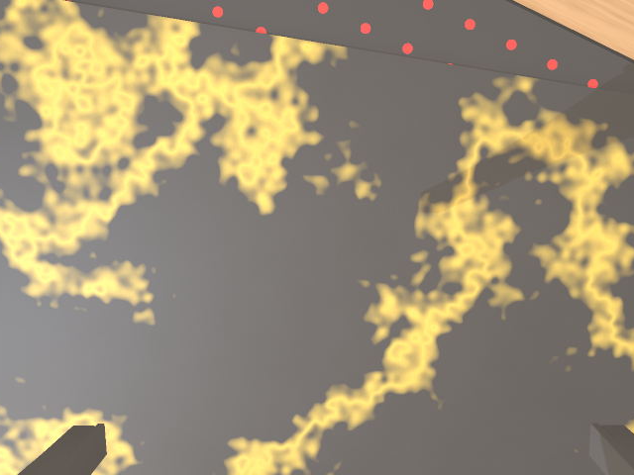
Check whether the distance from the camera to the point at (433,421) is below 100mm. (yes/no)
No.
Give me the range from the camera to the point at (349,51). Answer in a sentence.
That's 220mm.
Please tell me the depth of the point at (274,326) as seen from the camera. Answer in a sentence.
Its depth is about 238mm.
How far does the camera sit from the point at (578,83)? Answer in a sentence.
The depth is 222mm.
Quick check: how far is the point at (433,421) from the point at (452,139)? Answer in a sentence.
I get 121mm.
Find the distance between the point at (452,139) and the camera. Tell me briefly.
Maybe 225mm.
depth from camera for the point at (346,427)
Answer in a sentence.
The camera is 245mm from the point at (346,427).
